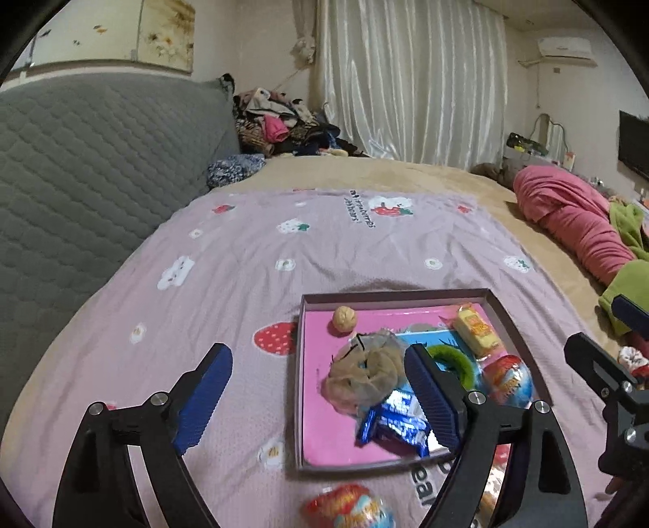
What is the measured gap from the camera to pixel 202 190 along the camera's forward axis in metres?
0.94

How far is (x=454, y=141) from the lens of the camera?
2146mm

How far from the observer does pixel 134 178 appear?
1.785ft

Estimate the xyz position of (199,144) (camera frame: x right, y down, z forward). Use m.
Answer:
(-0.536, -0.592, 0.904)

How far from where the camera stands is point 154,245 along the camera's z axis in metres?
0.49

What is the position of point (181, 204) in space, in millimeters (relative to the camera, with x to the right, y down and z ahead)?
(-511, -270, 789)

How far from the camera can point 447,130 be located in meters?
2.07

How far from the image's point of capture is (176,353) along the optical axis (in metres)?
0.28

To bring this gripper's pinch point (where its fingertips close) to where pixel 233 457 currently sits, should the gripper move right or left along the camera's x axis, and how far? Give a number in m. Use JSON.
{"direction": "left", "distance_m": 0.085}

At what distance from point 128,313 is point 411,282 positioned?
0.48 m

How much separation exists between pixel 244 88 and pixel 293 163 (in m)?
1.54

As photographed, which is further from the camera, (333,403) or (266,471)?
(333,403)

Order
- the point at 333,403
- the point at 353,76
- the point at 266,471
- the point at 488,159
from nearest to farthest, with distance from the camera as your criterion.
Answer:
1. the point at 266,471
2. the point at 333,403
3. the point at 353,76
4. the point at 488,159

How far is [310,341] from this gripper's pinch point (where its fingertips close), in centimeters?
18.9

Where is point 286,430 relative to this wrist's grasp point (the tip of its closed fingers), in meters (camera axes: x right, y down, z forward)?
(-0.034, 0.120, 0.091)

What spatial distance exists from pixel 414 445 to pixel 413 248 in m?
0.38

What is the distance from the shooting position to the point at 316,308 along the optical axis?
0.35m

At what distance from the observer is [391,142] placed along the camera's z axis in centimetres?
211.2

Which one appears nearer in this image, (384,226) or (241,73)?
(384,226)

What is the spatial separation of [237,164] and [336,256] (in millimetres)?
842

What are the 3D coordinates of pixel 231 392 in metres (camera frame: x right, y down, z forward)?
(-0.101, 0.129, 0.250)

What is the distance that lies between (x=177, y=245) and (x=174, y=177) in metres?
0.45

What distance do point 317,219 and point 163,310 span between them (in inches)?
15.46

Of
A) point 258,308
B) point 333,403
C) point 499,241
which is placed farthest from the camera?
point 499,241

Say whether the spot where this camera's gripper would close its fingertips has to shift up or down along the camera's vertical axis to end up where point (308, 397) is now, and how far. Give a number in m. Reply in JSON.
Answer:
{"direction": "down", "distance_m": 0.095}

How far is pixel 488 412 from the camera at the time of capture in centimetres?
5.9

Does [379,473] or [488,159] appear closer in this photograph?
[379,473]
